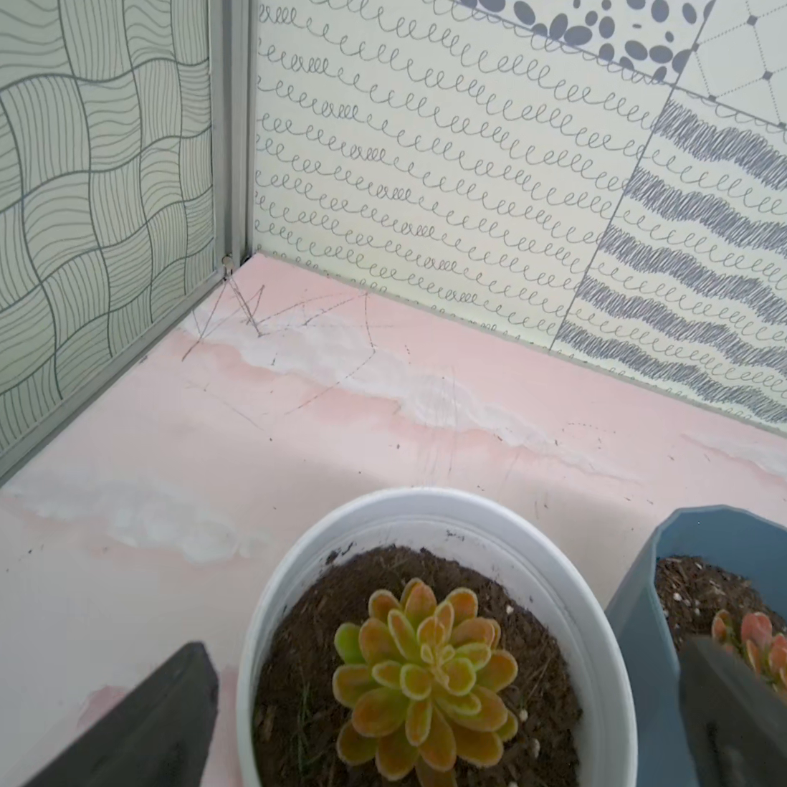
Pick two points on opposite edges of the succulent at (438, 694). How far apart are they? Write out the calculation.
Actual size ≈ 5.3 cm
Opposite edges: (335, 696), (497, 694)
Size in the image = sqrt((497 - 335)^2 + (696 - 694)^2) = 162 px
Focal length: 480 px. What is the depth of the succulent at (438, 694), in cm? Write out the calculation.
Depth = focal length * actual size / size in the image = 480 * 5.3 / 162 = 15.7 cm
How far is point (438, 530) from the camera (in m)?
0.22
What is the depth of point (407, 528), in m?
0.21
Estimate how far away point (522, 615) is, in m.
0.21
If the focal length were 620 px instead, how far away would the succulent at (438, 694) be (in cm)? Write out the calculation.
Depth = focal length * actual size / size in the image = 620 * 5.3 / 162 = 20.3 cm
